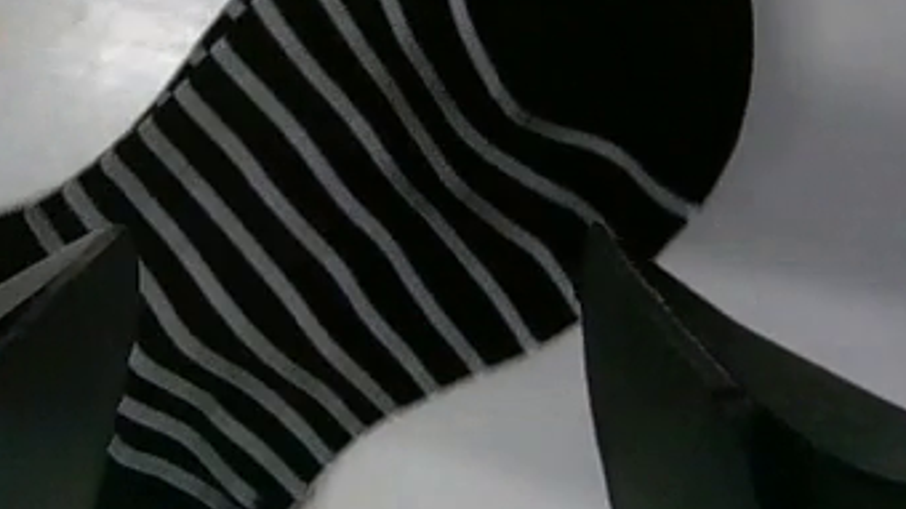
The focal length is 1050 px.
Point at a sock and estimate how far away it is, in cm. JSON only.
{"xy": [486, 59], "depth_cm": 17.3}
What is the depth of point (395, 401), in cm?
20.4
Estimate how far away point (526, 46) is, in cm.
17.0
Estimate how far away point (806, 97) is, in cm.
16.7
